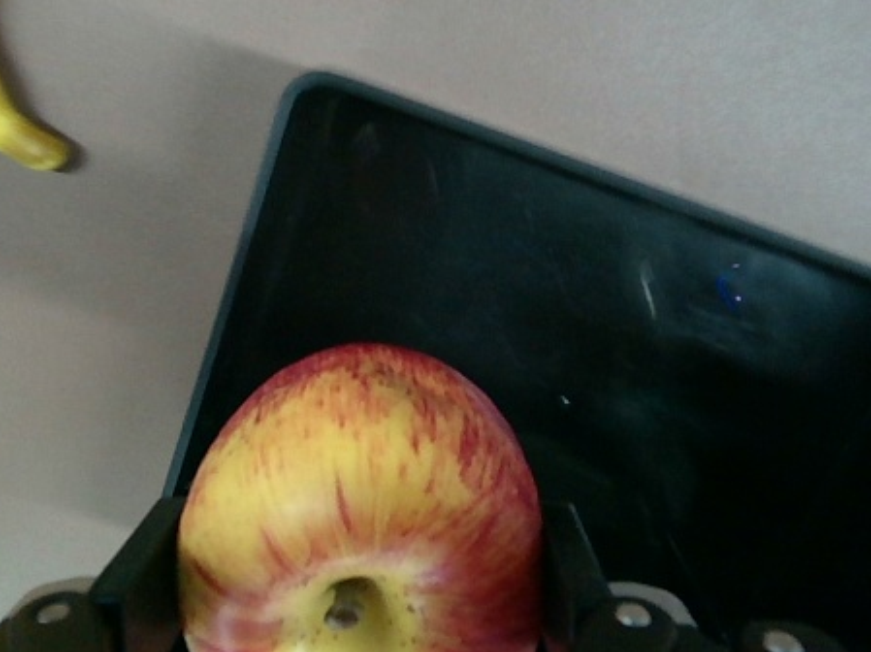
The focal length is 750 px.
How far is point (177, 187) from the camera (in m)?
0.34
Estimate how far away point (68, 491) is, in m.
0.39
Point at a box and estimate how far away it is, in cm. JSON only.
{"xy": [621, 359], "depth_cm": 36.6}
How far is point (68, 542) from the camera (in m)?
0.40
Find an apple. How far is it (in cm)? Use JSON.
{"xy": [363, 546], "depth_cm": 12.8}
